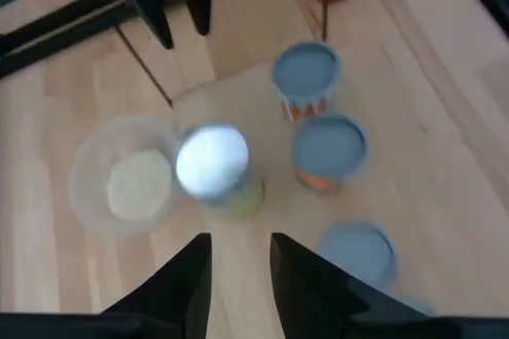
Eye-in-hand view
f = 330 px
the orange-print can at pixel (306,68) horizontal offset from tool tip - Right 8 centimeters.
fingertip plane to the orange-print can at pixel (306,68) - 24 centimeters.
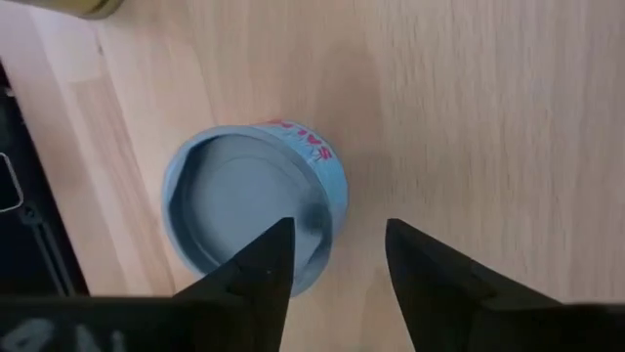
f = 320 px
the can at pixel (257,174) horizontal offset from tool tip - Left 3 centimeters.
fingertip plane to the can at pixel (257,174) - 1 centimeter.
